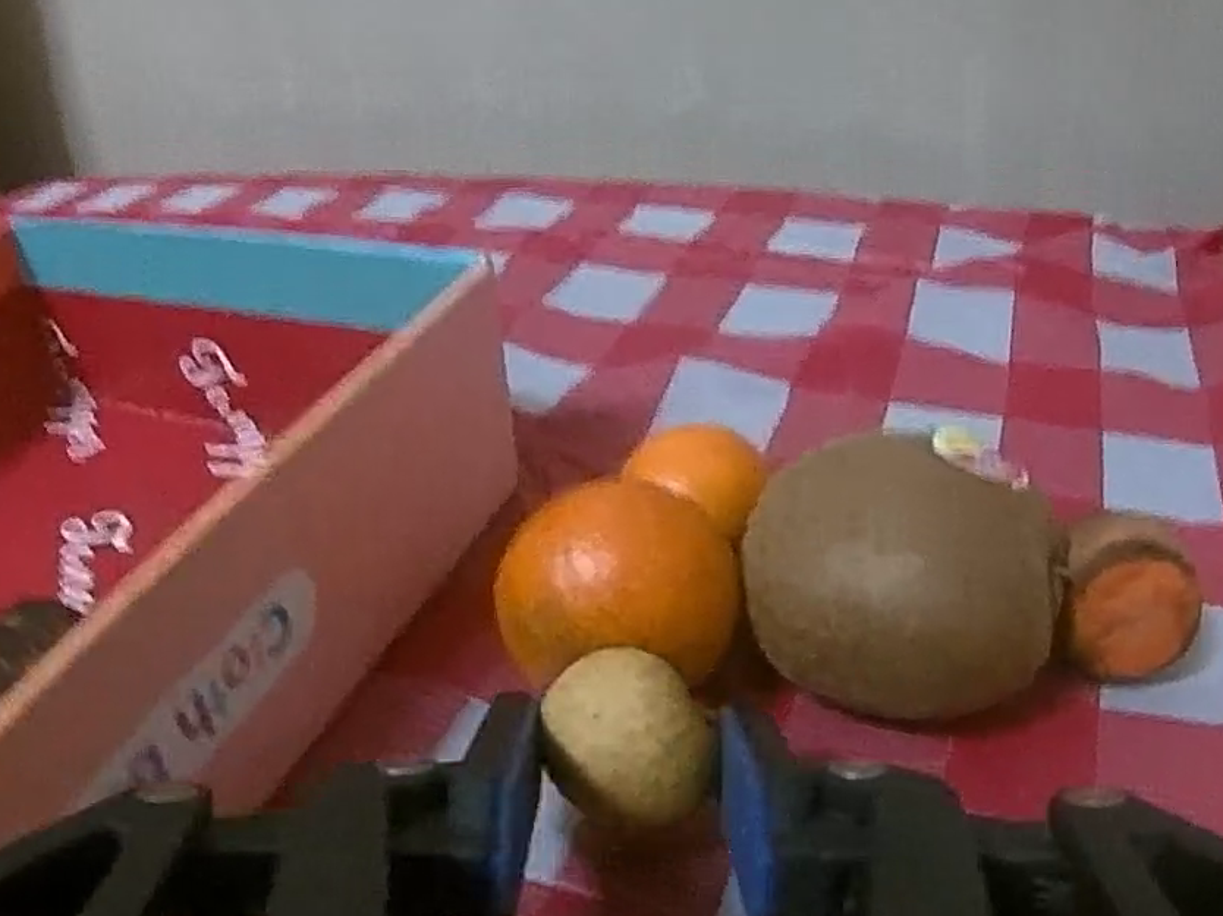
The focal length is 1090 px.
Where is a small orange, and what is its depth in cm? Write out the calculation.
Location: (613, 564)
Opposite edges: (496, 585), (738, 580)
Size in the image = √((738 - 496)² + (585 - 580)²) = 242 px
True size ≈ 4.0 cm
Distance from the camera = focal length × true size / size in the image = 1090 × 4.0 / 242 = 18.0 cm
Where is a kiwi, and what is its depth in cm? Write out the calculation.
Location: (898, 578)
Opposite edges: (743, 566), (1061, 590)
Size in the image = √((1061 - 743)² + (590 - 566)²) = 319 px
True size ≈ 5.4 cm
Distance from the camera = focal length × true size / size in the image = 1090 × 5.4 / 319 = 18.5 cm
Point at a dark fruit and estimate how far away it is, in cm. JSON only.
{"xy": [10, 644], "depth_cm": 17.0}
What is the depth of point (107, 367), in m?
0.291
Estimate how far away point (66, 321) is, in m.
0.289
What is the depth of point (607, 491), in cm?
18.4
